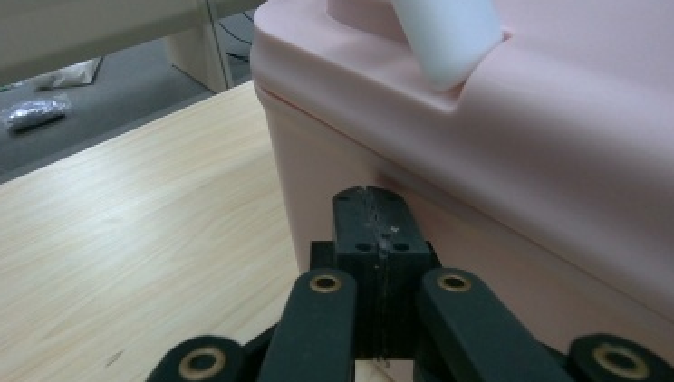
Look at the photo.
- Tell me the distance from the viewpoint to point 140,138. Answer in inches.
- 13.2 inches
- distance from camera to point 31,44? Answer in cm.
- 112.4 centimetres
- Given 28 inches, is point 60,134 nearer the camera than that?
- nope
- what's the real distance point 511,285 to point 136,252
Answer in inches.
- 8.6 inches
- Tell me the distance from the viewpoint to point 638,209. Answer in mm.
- 66 millimetres
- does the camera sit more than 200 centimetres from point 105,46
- nope
